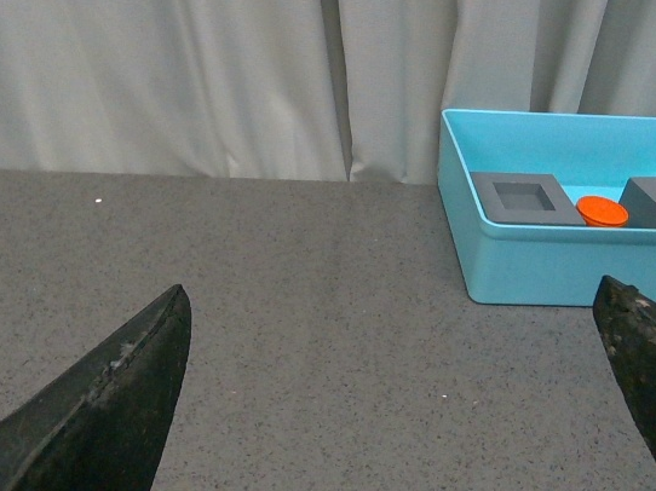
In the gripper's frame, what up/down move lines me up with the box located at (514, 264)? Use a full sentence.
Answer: The gripper's vertical error to the box located at (514, 264), expressed in its own frame, is 19.0 cm down.
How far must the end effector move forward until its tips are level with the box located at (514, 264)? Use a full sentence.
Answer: The gripper's remaining advance to be level with the box located at (514, 264) is 26.6 cm.
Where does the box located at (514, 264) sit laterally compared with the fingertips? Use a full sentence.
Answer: The side-to-side move that centers the gripper on the box located at (514, 264) is 14.5 cm right.
